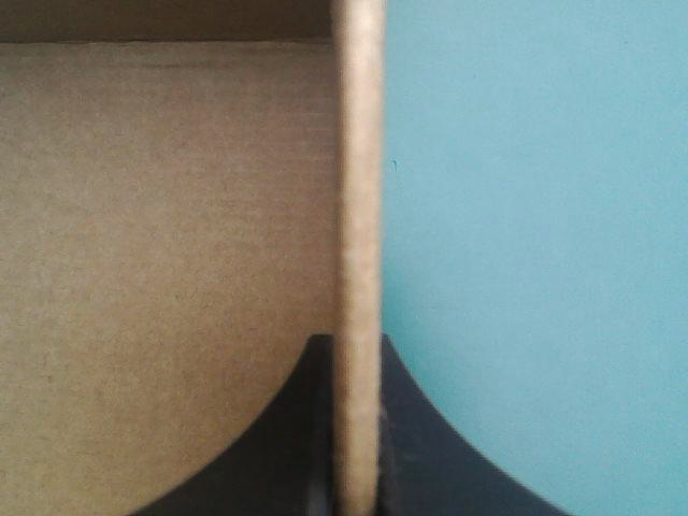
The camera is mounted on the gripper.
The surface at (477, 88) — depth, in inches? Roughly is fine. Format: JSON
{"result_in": 15}
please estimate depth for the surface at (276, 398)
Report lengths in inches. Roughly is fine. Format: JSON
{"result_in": 4}
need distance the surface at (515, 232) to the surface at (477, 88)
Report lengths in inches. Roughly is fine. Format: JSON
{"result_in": 4}
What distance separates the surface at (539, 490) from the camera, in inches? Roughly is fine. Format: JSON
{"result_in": 13}
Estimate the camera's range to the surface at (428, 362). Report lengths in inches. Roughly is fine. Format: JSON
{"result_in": 14}
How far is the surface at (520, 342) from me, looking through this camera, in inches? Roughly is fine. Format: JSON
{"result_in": 14}
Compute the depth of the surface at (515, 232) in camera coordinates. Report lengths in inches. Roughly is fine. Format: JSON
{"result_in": 14}
